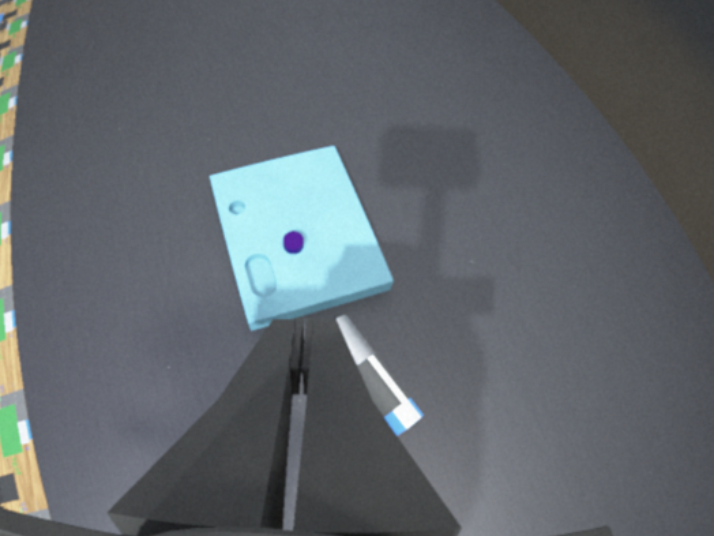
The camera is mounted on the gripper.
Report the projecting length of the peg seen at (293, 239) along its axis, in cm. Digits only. 0.6
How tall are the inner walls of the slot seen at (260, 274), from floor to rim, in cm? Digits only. 0.7
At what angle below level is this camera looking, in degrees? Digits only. 63
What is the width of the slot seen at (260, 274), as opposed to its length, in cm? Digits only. 1.5
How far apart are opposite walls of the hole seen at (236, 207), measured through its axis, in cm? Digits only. 1.1
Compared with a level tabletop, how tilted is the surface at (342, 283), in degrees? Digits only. 0
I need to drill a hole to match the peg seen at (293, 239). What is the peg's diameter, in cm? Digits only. 1.3
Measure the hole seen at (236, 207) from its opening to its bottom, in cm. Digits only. 0.7
